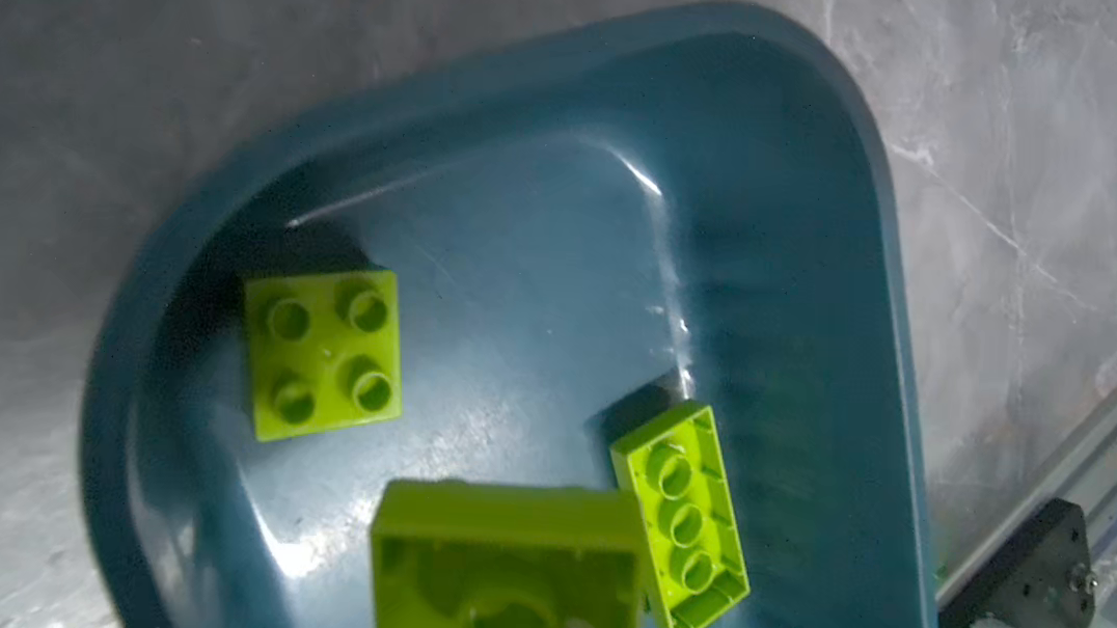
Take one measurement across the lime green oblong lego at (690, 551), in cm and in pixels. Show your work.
Real size ≈ 6.8 cm
Edge pixels: (657, 417), (709, 625)
Size in pixels = √((709 − 657)² + (625 − 417)²) = 214 px
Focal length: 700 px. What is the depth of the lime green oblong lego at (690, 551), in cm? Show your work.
Distance = focal length × real size / size in pixels = 700 × 6.8 / 214 = 22.2 cm
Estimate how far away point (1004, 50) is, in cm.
27.4
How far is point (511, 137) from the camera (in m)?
0.178
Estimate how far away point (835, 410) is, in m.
0.181
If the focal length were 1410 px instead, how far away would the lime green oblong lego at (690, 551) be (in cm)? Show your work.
Distance = focal length × real size / size in pixels = 1410 × 6.8 / 214 = 44.8 cm
